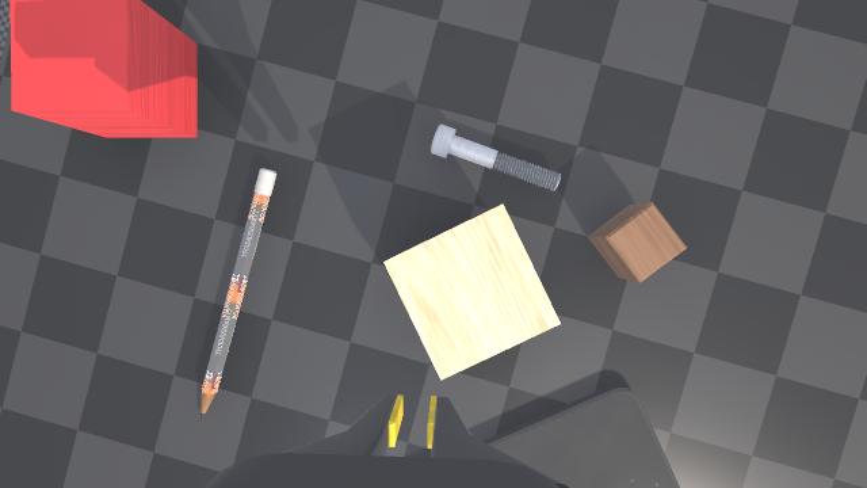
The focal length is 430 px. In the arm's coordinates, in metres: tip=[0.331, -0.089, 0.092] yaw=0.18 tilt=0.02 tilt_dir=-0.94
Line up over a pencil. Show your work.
Pencil: pixel (237, 286)
Where the gripper would land: (427, 340)
Offset right in the picture ≈ -0.101 m
Offset up in the picture ≈ 0.027 m
Picture right, in the arm's axes = (cos(yaw), sin(yaw)) = (cos(0.18), sin(0.18)) = (0.984, 0.179)
Picture up, in the arm's axes = (-sin(yaw), cos(yaw)) = (-0.179, 0.984)
Move = offset right * picture right + offset up * picture up = -0.101 * (0.984, 0.179) + 0.027 * (-0.179, 0.984) = (-0.104, 0.008) m
New position = tip + move = (0.331, -0.089) + (-0.104, 0.008) = (0.227, -0.081) m
Distance to move = sqrt((-0.104)^2 + 0.008^2) = 0.104 m
Lined up already (within 0.02 m)? 0.104 >= 0.02, so no
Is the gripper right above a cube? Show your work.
Cube: pixel (472, 292)
Where the gripper would land: (427, 340)
Offset right in the picture ≈ 0.019 m
Offset up in the picture ≈ 0.034 m
Picture right, in the arm's axes = (cos(yaw), sin(yaw)) = (cos(0.18), sin(0.18)) = (0.984, 0.179)
Picture up, in the arm's axes = (-sin(yaw), cos(yaw)) = (-0.179, 0.984)
Move = offset right * picture right + offset up * picture up = 0.019 * (0.984, 0.179) + 0.034 * (-0.179, 0.984) = (0.013, 0.037) m
New position = tip + move = (0.331, -0.089) + (0.013, 0.037) = (0.344, -0.052) m
Distance to move = sqrt(0.013^2 + 0.037^2) = 0.039 m
Lined up (within 0.02 m)? 0.039 >= 0.02, so no
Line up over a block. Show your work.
Block: pixel (637, 241)
Where the gripper would land: (427, 340)
Offset right in the picture ≈ 0.098 m
Offset up in the picture ≈ 0.055 m
Picture right, in the arm's axes = (cos(yaw), sin(yaw)) = (cos(0.18), sin(0.18)) = (0.984, 0.179)
Picture up, in the arm's axes = (-sin(yaw), cos(yaw)) = (-0.179, 0.984)
Move = offset right * picture right + offset up * picture up = 0.098 * (0.984, 0.179) + 0.055 * (-0.179, 0.984) = (0.087, 0.072) m
New position = tip + move = (0.331, -0.089) + (0.087, 0.072) = (0.418, -0.017) m
Distance to move = sqrt(0.087^2 + 0.072^2) = 0.113 m
Lined up already (within 0.02 m)? 0.113 >= 0.02, so no
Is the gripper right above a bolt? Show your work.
Bolt: pixel (491, 157)
Where the gripper would land: (427, 340)
Offset right in the picture ≈ 0.031 m
Offset up in the picture ≈ 0.096 m
Picture right, in the arm's axes = (cos(yaw), sin(yaw)) = (cos(0.18), sin(0.18)) = (0.984, 0.179)
Picture up, in the arm's axes = (-sin(yaw), cos(yaw)) = (-0.179, 0.984)
Move = offset right * picture right + offset up * picture up = 0.031 * (0.984, 0.179) + 0.096 * (-0.179, 0.984) = (0.013, 0.100) m
New position = tip + move = (0.331, -0.089) + (0.013, 0.100) = (0.344, 0.011) m
Distance to move = sqrt(0.013^2 + 0.100^2) = 0.101 m
Lined up (within 0.02 m)? 0.101 >= 0.02, so no
